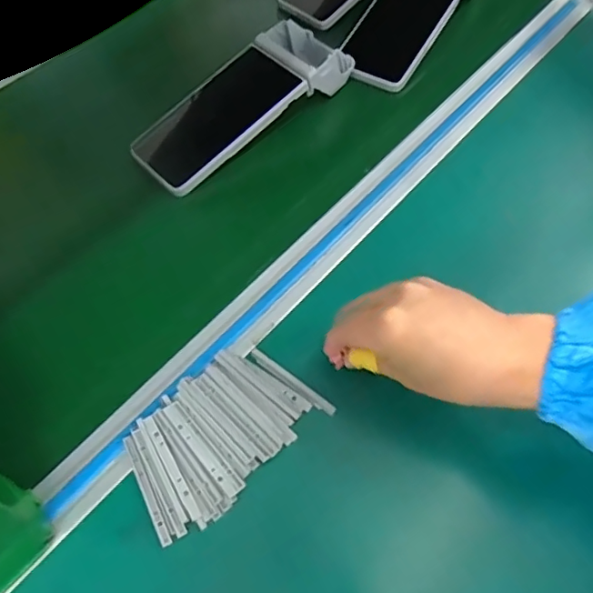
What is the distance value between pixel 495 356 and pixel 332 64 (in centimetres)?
34.9

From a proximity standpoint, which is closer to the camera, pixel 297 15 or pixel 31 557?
pixel 31 557

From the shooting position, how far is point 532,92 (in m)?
0.577

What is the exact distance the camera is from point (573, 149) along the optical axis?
546mm

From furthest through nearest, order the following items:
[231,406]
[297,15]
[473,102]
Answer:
1. [297,15]
2. [473,102]
3. [231,406]

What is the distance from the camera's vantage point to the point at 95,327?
518 millimetres

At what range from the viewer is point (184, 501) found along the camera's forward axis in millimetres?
337

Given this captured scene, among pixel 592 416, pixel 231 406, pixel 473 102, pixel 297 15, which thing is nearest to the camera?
pixel 592 416

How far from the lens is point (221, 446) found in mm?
354

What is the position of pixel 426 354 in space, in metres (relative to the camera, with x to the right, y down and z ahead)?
(0.071, 0.032, 0.297)

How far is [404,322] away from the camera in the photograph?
0.300m

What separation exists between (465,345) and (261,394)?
14.5 centimetres

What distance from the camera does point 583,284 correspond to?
0.559 metres

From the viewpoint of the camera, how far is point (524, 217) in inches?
23.10

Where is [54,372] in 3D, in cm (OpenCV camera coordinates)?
(-21.1, 6.6, 47.2)

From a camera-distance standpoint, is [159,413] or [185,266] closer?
[159,413]

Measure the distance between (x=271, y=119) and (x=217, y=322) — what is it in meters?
0.205

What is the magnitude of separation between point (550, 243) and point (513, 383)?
1.105 ft

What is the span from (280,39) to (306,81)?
0.263 ft

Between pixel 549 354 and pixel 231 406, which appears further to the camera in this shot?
pixel 231 406

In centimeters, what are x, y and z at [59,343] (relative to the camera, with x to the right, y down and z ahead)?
(-21.7, 4.3, 49.7)

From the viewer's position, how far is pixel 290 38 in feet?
1.829

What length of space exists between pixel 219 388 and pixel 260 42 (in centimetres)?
35.1
